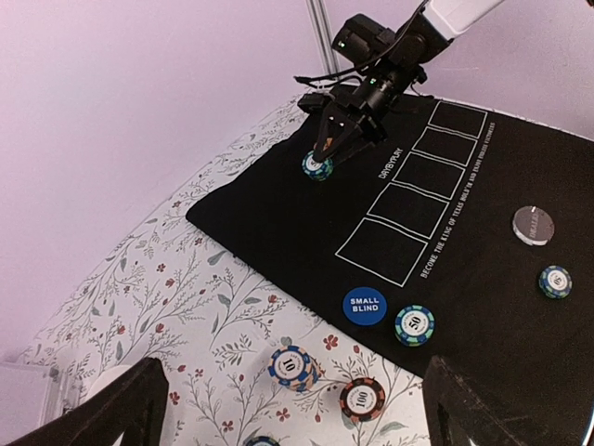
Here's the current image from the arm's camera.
Rotate the picture 270 degrees clockwise. Does the glossy blue button at (365, 306) end up below or above the teal chip at (555, 281)?
Answer:
below
If you were aiming the camera, would you swing it right or left to put the teal chip at (555, 281) dead centre?
Answer:
right
Of left or right, which half of the picture lacks the green-rimmed chip at (414, 324)?
Answer:
left
If you cut the photo vertically between the green-rimmed chip at (414, 324) and the black disc at (534, 223), would the black disc at (534, 223) be on the left-hand piece?
Answer:
no
